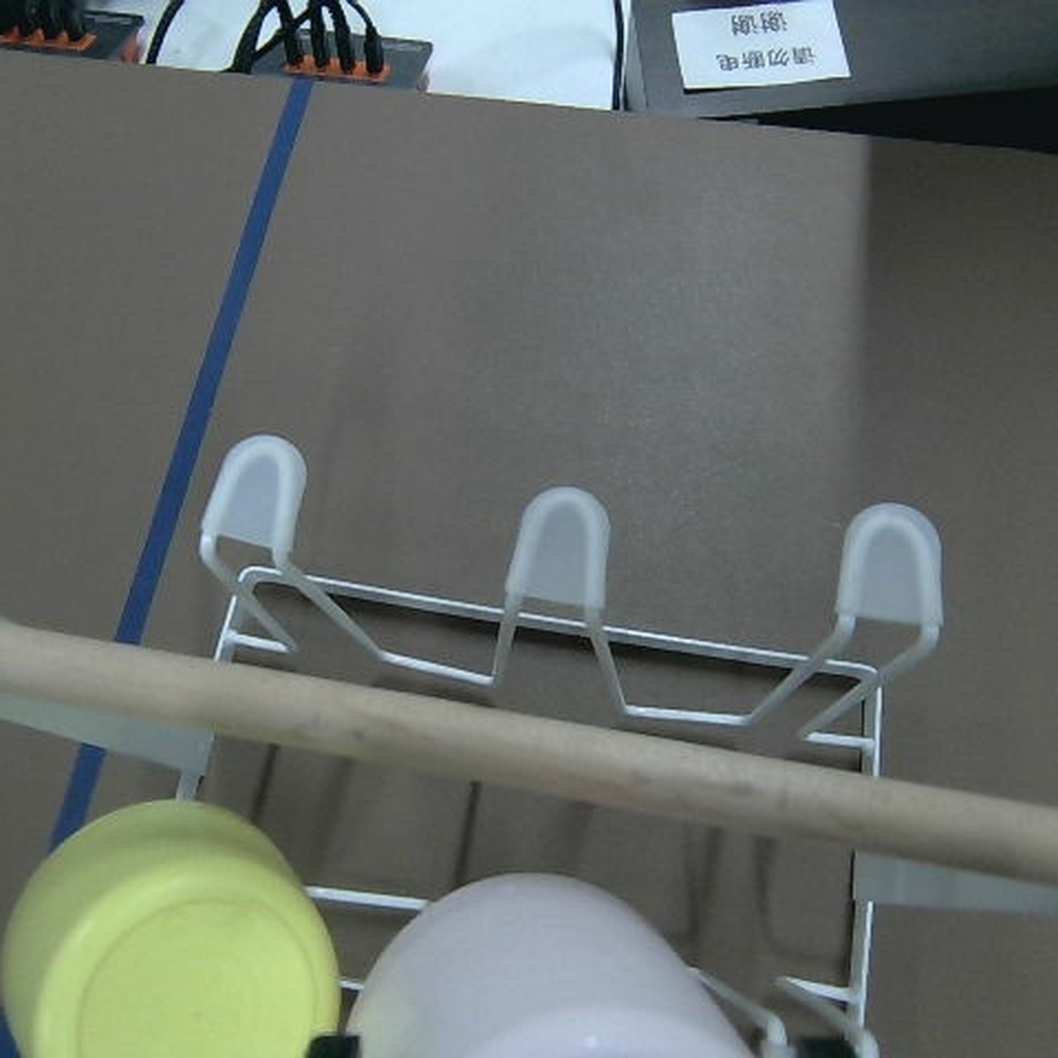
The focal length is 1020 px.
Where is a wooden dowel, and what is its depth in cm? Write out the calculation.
Position in the image: (642, 772)
Opposite edges: (524, 788), (537, 717)
Size in pixels = √((537 - 524)² + (788 - 717)²) = 72 px
True size ≈ 1.3 cm
Distance from the camera = focal length · true size / size in pixels = 1020 · 1.3 / 72 = 18.4 cm
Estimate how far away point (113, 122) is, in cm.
45.9
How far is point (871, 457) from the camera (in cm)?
38.5
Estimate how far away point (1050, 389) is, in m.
0.390
